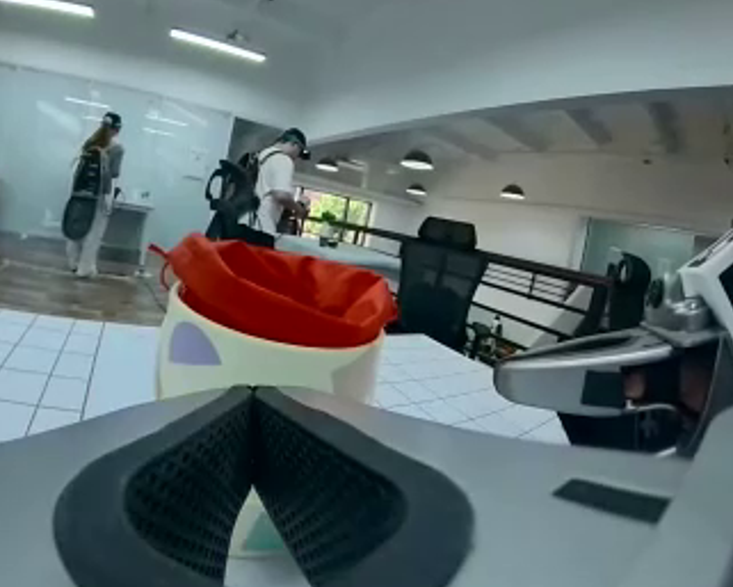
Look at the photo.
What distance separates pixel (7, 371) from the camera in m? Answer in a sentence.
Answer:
Pixel (7, 371) sits 0.28 m from the camera.
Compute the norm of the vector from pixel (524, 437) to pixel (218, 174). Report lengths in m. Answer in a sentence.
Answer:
distance from pixel (524, 437) to pixel (218, 174) is roughly 1.15 m
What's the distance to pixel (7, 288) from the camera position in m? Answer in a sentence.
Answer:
Pixel (7, 288) lies at roughly 1.72 m from the camera.
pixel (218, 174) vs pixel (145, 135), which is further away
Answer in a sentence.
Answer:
Of pixel (218, 174) and pixel (145, 135), the more remote from the camera is pixel (145, 135).
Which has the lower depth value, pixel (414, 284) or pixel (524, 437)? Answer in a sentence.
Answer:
Between pixel (414, 284) and pixel (524, 437), the one more in the foreground is pixel (524, 437).
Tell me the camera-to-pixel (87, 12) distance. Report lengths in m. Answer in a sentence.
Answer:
The depth of pixel (87, 12) is 2.05 m.
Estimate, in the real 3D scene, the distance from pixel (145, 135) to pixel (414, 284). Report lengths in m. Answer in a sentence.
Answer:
Measured in 3D, the distance from pixel (145, 135) to pixel (414, 284) is 3.97 m.
